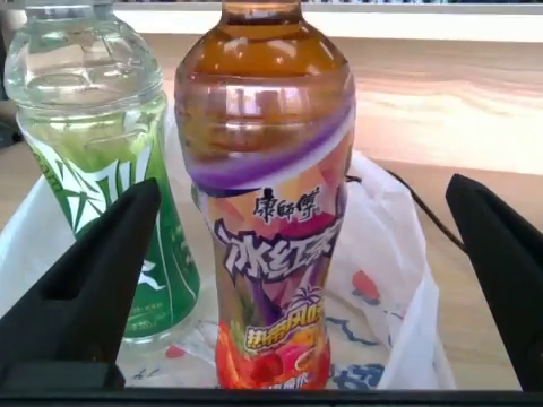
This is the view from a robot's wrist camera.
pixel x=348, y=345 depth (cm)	23.8
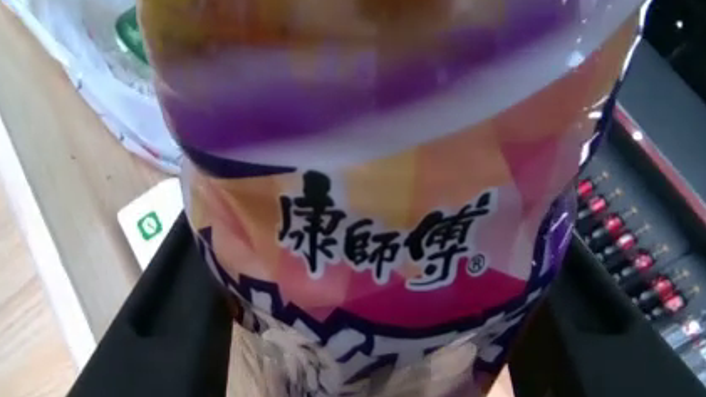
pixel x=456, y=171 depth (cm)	6.3
